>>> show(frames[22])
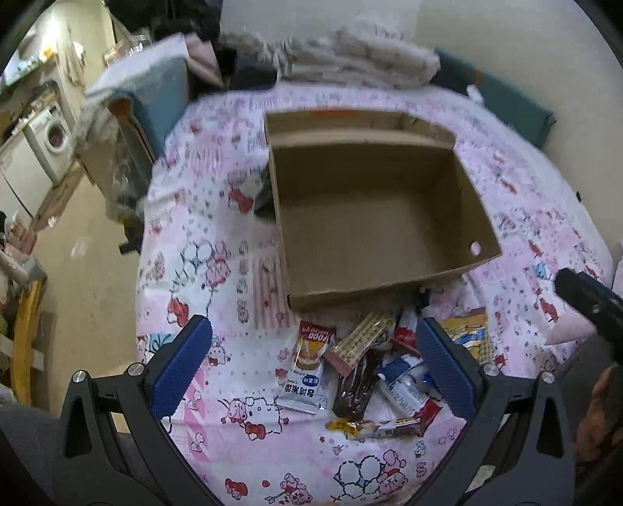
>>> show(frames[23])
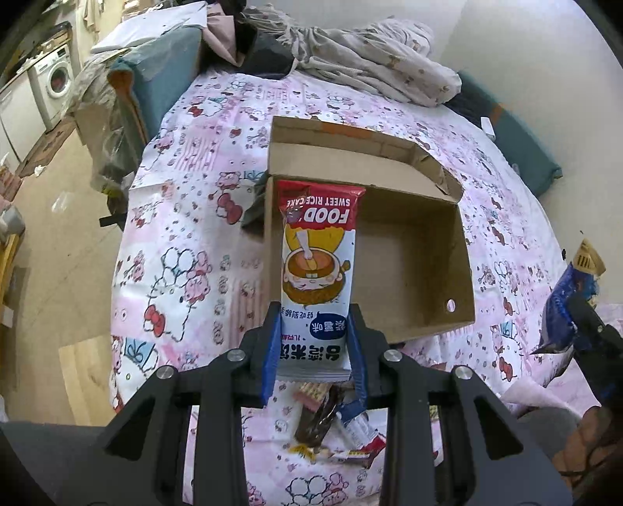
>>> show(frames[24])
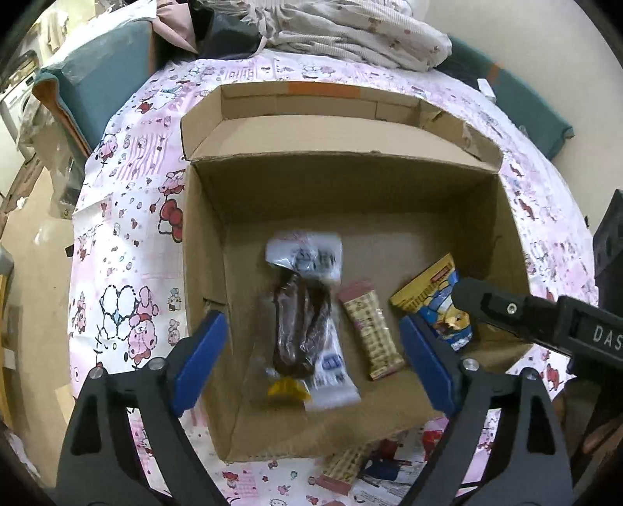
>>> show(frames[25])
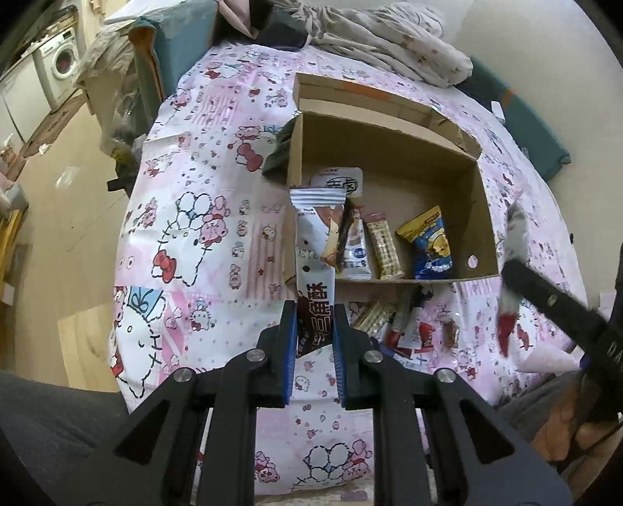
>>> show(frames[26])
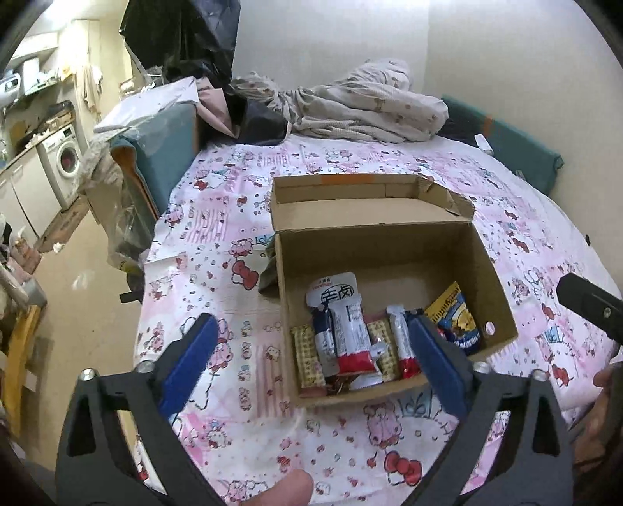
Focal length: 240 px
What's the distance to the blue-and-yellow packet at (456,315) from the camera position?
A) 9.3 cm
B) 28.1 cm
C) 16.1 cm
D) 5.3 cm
B)
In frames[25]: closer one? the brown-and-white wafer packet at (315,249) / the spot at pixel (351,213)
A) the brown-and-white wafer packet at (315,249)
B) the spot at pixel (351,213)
A)
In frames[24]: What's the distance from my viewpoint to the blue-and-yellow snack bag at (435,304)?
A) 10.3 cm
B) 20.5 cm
B)
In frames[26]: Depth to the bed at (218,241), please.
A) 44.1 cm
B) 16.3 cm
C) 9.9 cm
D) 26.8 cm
A)
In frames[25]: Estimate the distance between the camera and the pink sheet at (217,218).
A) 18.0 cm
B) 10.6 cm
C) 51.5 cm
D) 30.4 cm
D)
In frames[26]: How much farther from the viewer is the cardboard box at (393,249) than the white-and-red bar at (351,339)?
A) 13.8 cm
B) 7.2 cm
B)
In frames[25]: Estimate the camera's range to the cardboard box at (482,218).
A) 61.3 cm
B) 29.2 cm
B)
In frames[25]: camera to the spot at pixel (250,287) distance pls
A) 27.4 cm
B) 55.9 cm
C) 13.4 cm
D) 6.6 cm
A)
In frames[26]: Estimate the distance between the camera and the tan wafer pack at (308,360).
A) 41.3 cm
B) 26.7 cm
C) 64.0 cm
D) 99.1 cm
B)
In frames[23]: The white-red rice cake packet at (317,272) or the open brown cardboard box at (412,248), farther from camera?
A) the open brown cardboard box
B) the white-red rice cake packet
A)
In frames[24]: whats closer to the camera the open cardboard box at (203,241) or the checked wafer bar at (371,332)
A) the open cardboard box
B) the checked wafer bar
A)
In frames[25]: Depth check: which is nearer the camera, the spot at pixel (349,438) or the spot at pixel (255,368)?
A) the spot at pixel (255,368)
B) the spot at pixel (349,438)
A)
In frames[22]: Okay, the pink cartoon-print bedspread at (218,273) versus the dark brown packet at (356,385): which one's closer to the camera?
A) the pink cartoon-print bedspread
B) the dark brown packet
B)
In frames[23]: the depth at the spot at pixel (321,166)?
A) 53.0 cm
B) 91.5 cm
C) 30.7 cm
C)
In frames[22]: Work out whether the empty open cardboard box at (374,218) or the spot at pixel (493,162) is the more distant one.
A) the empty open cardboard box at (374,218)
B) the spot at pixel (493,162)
B)
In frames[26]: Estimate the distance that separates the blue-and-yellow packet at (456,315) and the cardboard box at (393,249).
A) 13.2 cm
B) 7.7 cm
A)
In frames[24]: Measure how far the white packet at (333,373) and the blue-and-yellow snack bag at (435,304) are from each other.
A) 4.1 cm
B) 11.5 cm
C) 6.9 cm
B)
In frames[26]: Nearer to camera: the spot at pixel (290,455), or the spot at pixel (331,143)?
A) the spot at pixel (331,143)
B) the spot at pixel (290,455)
B)
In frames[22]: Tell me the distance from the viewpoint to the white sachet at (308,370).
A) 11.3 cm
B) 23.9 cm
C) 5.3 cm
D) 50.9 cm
B)
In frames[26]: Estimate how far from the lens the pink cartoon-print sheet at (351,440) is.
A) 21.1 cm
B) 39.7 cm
A)
